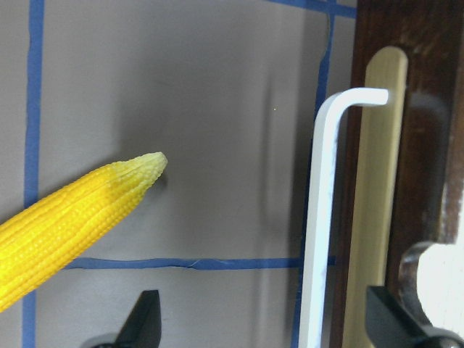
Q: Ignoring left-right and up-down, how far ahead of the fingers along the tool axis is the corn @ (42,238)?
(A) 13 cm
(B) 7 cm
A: B
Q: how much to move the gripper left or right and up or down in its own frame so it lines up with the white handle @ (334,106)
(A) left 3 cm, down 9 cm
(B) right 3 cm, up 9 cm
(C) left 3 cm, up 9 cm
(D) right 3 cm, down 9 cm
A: B
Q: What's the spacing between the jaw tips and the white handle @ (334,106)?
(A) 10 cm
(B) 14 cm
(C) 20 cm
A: A
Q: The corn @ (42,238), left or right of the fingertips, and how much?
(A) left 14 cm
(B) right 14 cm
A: A
